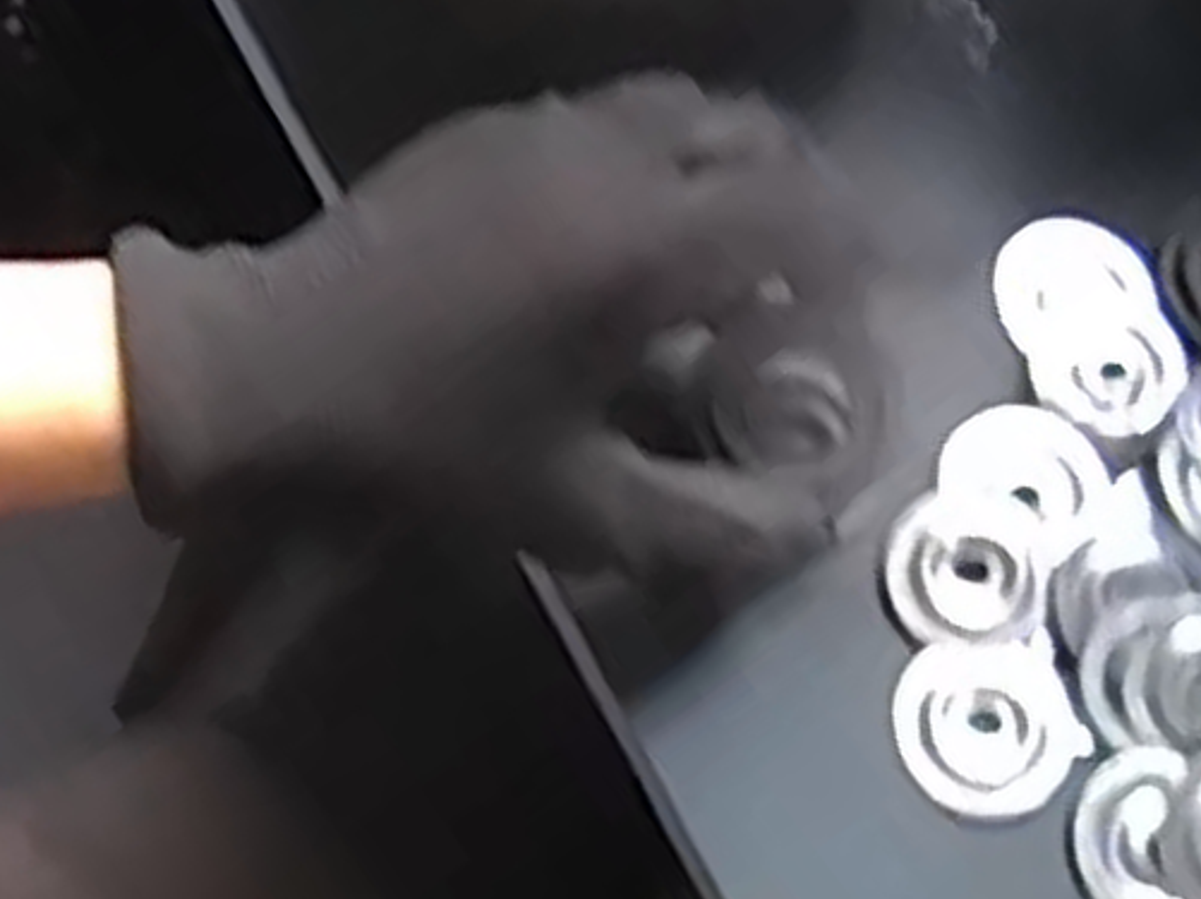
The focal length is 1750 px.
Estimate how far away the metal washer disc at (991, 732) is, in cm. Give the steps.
Edges: (891, 732), (1089, 733)
Physical span ≈ 4.2 cm
Apparent span = √((1089 - 891)² + (733 - 732)²) = 198 px
Distance from the camera = focal length · physical span / apparent span = 1750 · 4.2 / 198 = 37.1 cm
